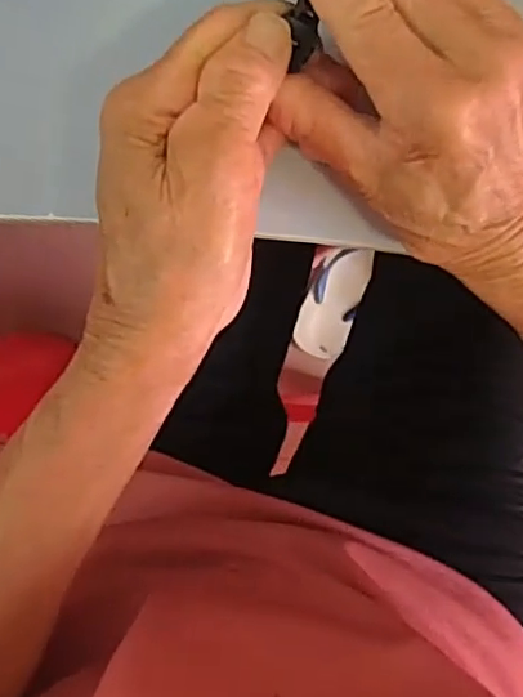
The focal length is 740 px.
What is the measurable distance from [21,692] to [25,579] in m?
0.05

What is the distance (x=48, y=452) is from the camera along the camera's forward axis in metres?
0.25

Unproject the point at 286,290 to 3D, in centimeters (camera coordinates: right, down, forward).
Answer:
(1.8, -4.1, 51.1)

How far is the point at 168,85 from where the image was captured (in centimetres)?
23.2

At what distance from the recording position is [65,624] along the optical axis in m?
0.32

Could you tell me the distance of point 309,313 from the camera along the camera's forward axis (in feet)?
3.13

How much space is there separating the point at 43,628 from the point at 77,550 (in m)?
0.03

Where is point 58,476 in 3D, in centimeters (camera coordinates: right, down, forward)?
(-6.6, 4.1, 25.9)

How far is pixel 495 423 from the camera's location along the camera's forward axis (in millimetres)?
454

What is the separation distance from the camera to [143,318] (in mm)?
235

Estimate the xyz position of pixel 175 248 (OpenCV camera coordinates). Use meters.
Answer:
(-0.025, -0.031, 0.225)

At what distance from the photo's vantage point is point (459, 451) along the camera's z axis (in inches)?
18.24

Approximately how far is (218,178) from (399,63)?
64mm

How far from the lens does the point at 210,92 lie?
22.7cm

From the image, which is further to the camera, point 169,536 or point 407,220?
point 169,536

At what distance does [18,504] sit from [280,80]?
0.17 m

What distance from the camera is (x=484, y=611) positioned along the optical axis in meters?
0.39

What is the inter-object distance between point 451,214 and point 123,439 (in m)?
0.13

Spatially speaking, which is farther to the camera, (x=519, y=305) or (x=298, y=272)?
(x=298, y=272)

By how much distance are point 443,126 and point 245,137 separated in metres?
0.06

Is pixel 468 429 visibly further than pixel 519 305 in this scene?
Yes

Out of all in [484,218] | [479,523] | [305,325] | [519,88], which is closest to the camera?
[519,88]

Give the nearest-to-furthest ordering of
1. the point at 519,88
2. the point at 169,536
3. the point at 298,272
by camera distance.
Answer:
the point at 519,88 → the point at 169,536 → the point at 298,272
